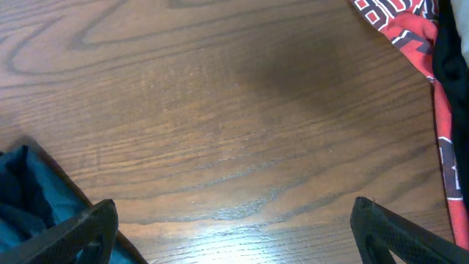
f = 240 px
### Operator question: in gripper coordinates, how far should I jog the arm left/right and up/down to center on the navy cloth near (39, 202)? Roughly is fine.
To line the gripper up with the navy cloth near (39, 202) in its own frame, it should move 224 mm left and 118 mm down.

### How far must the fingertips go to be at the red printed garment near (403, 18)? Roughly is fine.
The Euclidean distance from the gripper fingertips to the red printed garment is 217 mm.

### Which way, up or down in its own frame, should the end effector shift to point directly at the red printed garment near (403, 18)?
For pointing at the red printed garment near (403, 18), the required vertical shift in gripper coordinates is up.

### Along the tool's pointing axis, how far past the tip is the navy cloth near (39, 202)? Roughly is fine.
Depth-wise, along the approach, the navy cloth near (39, 202) lies in front of the fingers by 140 mm.

